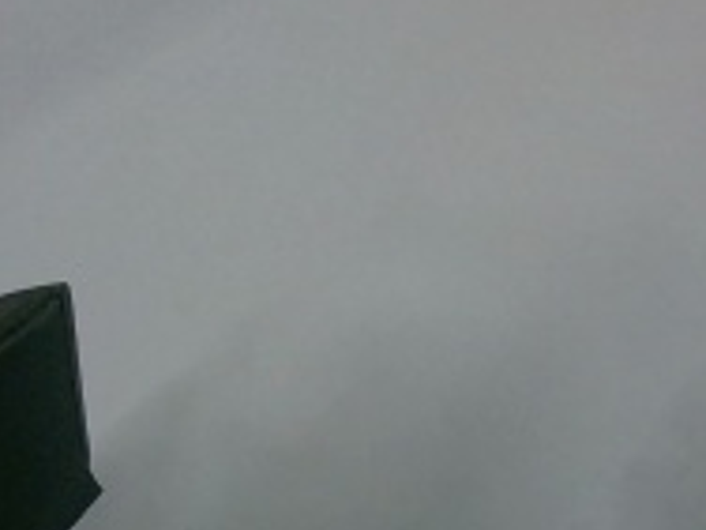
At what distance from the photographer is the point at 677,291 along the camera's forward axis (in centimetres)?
16.7

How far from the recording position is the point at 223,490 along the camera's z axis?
0.146 meters

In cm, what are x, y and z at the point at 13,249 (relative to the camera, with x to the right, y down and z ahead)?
(-7.4, -0.3, 18.4)

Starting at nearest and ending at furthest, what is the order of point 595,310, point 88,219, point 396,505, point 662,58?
point 396,505, point 595,310, point 88,219, point 662,58

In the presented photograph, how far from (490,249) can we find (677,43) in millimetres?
91

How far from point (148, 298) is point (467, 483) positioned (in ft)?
0.252

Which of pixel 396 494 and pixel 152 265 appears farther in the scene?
pixel 152 265

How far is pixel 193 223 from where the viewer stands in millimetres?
186

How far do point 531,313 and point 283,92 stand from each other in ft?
0.296

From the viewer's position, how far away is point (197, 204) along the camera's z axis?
7.48 inches

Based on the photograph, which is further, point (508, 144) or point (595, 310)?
point (508, 144)

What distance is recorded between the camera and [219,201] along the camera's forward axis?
0.190 meters

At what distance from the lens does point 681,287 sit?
0.548 ft

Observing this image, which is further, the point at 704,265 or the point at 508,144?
the point at 508,144

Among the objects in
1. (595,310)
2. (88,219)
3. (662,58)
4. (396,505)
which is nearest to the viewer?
(396,505)

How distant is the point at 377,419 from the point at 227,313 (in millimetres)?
40

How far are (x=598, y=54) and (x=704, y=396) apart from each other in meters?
0.104

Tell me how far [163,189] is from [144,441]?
0.065m

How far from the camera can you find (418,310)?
168mm

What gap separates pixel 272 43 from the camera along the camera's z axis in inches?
8.91

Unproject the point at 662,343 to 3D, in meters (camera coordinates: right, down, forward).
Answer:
(0.062, 0.016, 0.159)

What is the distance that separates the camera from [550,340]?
16.1cm

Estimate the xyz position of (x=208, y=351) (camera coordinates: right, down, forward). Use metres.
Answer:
(-0.029, 0.017, 0.165)
